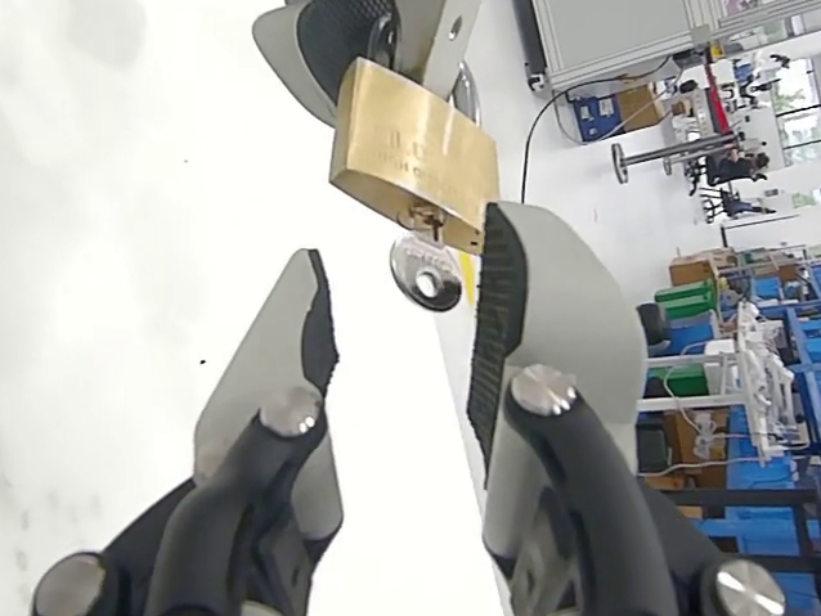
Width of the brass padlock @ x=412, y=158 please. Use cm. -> 3
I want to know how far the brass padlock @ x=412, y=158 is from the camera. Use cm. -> 14
